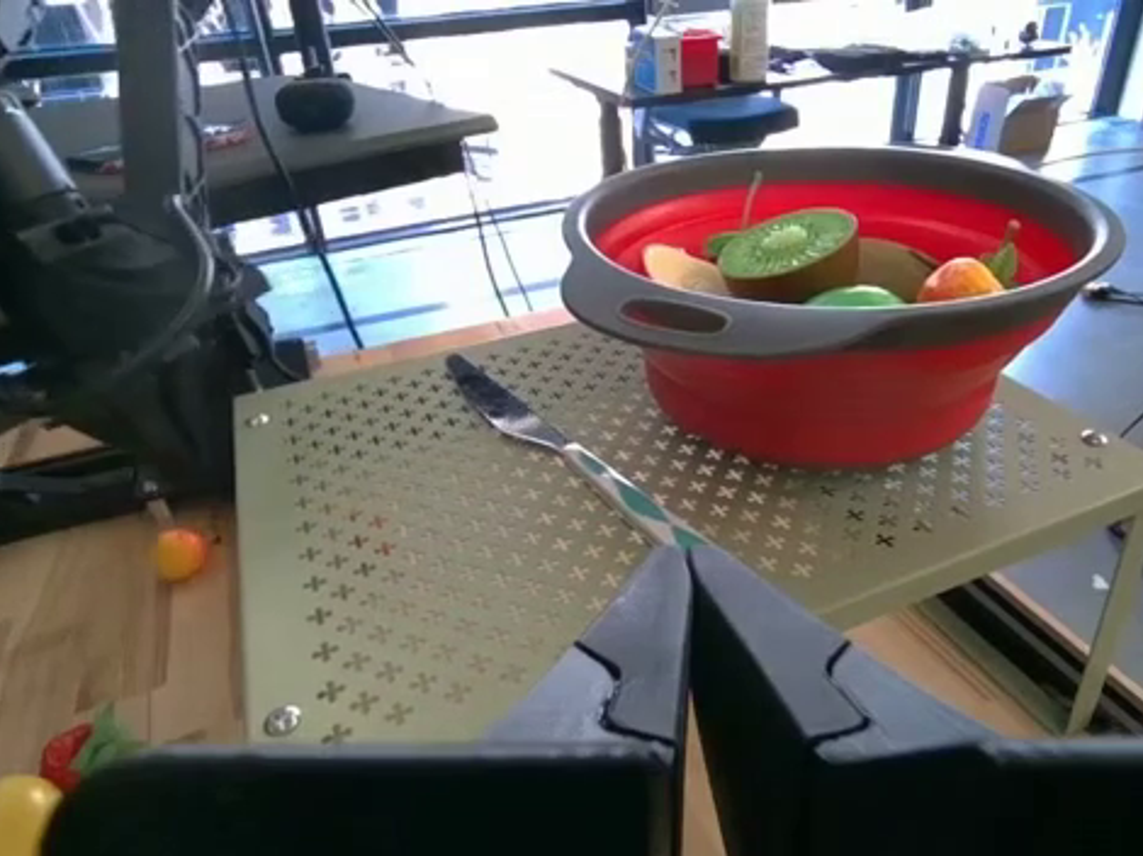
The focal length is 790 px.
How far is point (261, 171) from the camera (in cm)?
78.7
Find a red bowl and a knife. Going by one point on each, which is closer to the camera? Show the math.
Red bowl: pixel (818, 387), depth ≈ 25.0 cm
Knife: pixel (494, 402), depth ≈ 34.1 cm
Compare the depths: 25.0 < 34.1
Closer: red bowl
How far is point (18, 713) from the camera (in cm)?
40.3
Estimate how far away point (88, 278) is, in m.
0.345
